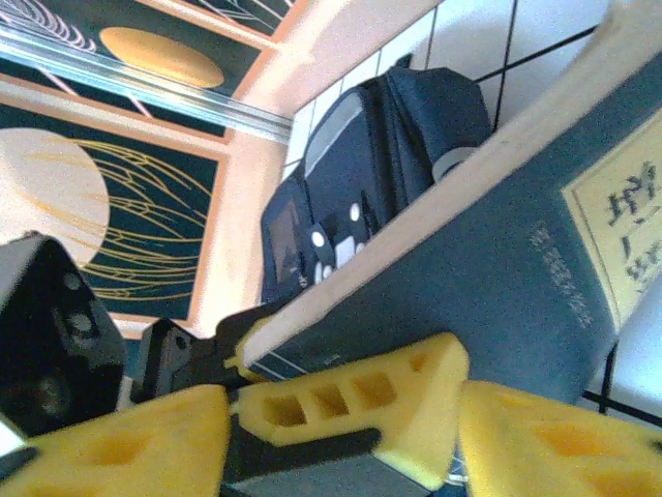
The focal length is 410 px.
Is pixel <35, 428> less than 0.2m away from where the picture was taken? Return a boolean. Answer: true
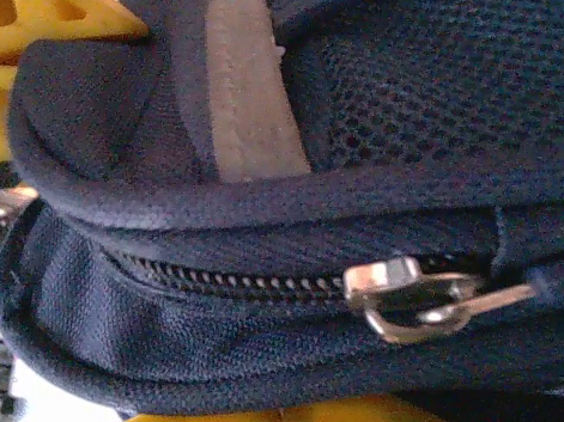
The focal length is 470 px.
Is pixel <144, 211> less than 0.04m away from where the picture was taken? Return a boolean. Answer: false
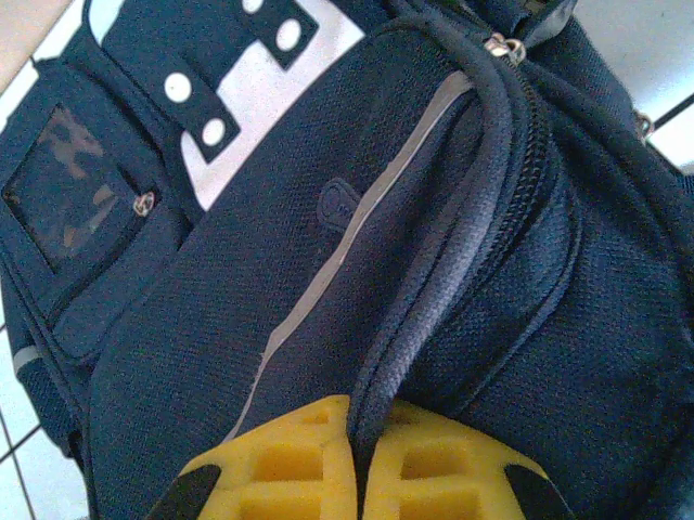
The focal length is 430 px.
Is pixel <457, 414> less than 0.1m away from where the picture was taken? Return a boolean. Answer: true
